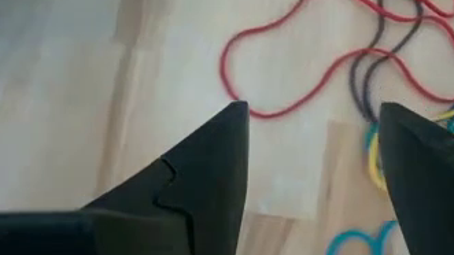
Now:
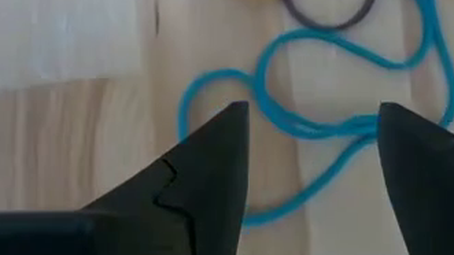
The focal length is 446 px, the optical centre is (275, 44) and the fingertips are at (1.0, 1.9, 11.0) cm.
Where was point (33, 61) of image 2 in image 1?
[259, 198]
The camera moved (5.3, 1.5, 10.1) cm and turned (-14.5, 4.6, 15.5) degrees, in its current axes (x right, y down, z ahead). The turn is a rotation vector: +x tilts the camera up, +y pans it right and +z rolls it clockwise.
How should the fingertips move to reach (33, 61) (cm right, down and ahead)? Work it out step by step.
Same point in image 1: (259, 198)
Lens distortion: small
With the camera's turn undone = (259, 198) rotated by (14.5, -4.6, -15.5) degrees = (250, 84)
Parallax in x = 250 - 33 = 217 px
Pixels from centre = 250 - 275 = -25 px
Depth = (focal length · move right - pixels from centre · move ahead) / parallax = (446 · 5.3 - (-25) · 10.1) / 217 = (2363.8 - (-252.5)) / 217 = 2616.3 / 217 = 12.1 cm
Right of the camera = (x - centre x) · depth / focal length = (33 - 275) · 12.1 / 446 = -6.6 cm
Down from the camera = (y - centre y) · depth / focal length = (61 - 44) · 12.1 / 446 = 0.5 cm
From the fingertips = (right, down, depth) - fingertips = (-6.6, 0.5, 12.1) - (1.0, 1.9, 11.0) = (-7.6, -1.4, 1.1) cm
Between the fingers? no
